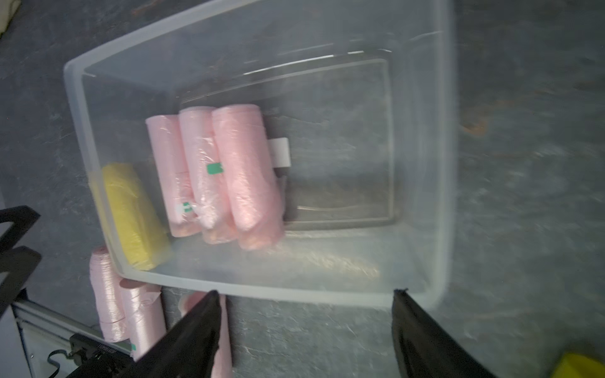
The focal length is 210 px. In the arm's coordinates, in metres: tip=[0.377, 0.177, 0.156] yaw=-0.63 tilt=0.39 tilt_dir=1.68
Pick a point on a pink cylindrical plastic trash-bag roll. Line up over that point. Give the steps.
Pink cylindrical plastic trash-bag roll: at (255, 197)
Where the gripper would land: (340, 209)
Error right in the image ≈ -0.077 m
Error up in the image ≈ 0.019 m
Image right, in the arm's axes = (cos(yaw), sin(yaw)) = (cos(-0.63), sin(-0.63)) = (0.808, -0.589)
Image up, in the arm's axes = (-sin(yaw), cos(yaw)) = (0.589, 0.808)
Move = error right × image right + error up × image up = -0.077 × (0.808, -0.589) + 0.019 × (0.589, 0.808) = (-0.051, 0.061) m
New position = tip + move = (0.377, 0.177) + (-0.051, 0.061) = (0.326, 0.238) m
Distance to move = √((-0.051)² + 0.061²) = 0.080 m
Lined up already (within 0.02 m)? 0.080 ≥ 0.02, so no
